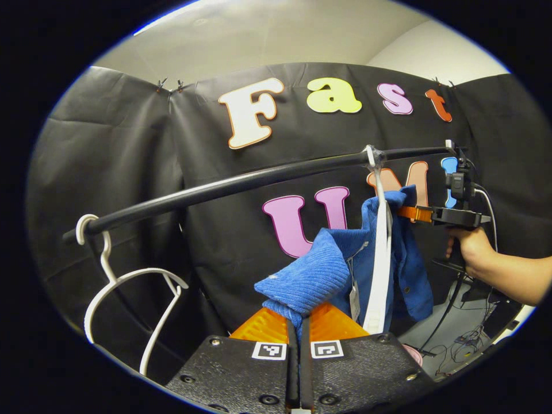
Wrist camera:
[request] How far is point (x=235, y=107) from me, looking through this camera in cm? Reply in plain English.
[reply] 61.5 cm from the camera.
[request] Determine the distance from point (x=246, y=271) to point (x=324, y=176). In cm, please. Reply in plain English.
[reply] It's about 47.9 cm.
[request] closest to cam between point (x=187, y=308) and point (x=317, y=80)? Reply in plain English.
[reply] The nearer one is point (x=187, y=308).
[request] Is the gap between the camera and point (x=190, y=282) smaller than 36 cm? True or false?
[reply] false
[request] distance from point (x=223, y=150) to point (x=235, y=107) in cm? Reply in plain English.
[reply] Around 21.0 cm, point to point.
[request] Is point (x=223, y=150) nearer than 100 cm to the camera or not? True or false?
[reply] true
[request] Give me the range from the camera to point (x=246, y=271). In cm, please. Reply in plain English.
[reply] Depth: 63.4 cm.
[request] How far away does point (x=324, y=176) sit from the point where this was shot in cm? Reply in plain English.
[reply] Somewhere near 61.7 cm.
